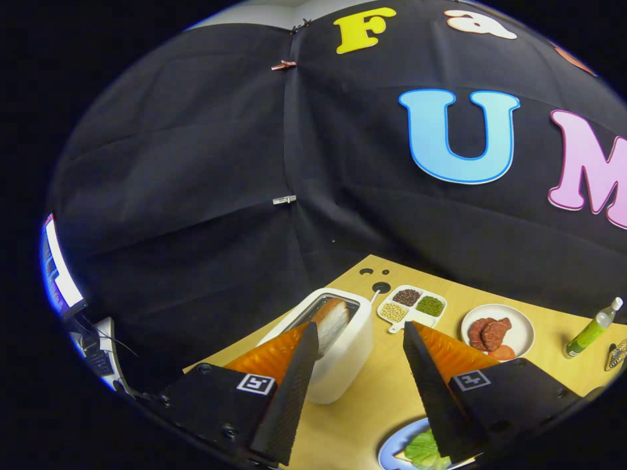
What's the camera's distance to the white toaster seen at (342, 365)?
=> about 26.6 cm
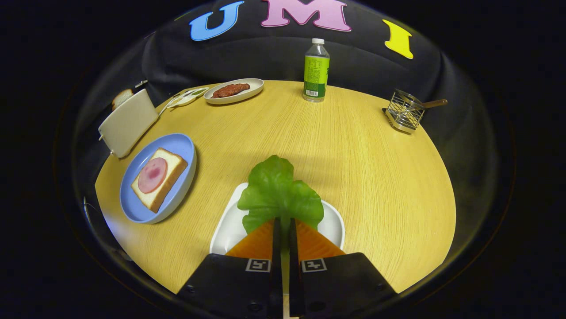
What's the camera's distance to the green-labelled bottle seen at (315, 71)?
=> about 28.5 cm
